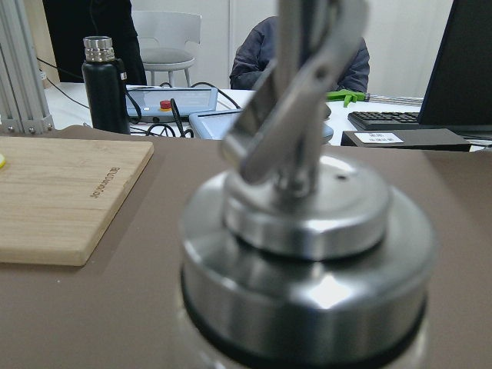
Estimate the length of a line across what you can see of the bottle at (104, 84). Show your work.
Real size ≈ 7.1 cm
Opposite edges: (85, 86), (124, 83)
Size in pixels = √((124 - 85)² + (86 - 83)²) = 39 px
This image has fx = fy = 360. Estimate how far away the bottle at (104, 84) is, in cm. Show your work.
Distance from the camera = focal length · real size / size in pixels = 360 · 7.1 / 39 = 65.5 cm
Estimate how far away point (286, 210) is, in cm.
13.7
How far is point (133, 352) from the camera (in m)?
0.239
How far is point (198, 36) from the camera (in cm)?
193.2
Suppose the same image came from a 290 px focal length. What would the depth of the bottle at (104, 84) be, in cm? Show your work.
Distance from the camera = focal length · real size / size in pixels = 290 · 7.1 / 39 = 52.8 cm
